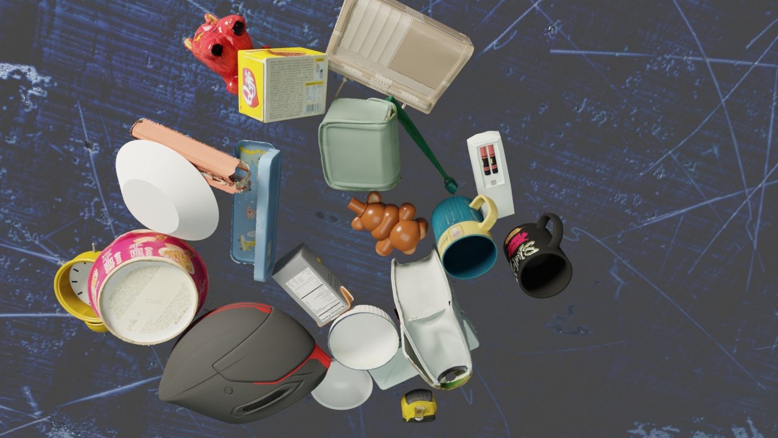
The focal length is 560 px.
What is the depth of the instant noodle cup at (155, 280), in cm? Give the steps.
Edge pixels: (87, 287), (208, 287)
Actual size: about 18.5 cm
Size in pixels = 208 - 87 = 121 px
Depth = focal length * actual size / size in pixels = 560 * 18.5 / 121 = 85.6 cm
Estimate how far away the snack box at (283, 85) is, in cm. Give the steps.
Edge pixels: (238, 84), (327, 84)
Actual size: about 11.8 cm
Size in pixels = 327 - 238 = 89 px
Depth = focal length * actual size / size in pixels = 560 * 11.8 / 89 = 74.2 cm
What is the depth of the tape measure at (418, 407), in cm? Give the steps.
Edge pixels: (400, 406), (437, 406)
Actual size: about 6.7 cm
Size in pixels = 437 - 400 = 37 px
Depth = focal length * actual size / size in pixels = 560 * 6.7 / 37 = 101.4 cm
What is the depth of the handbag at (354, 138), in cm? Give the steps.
Edge pixels: (359, 98), (359, 190)
Actual size: about 12.9 cm
Size in pixels = 190 - 98 = 92 px
Depth = focal length * actual size / size in pixels = 560 * 12.9 / 92 = 78.5 cm
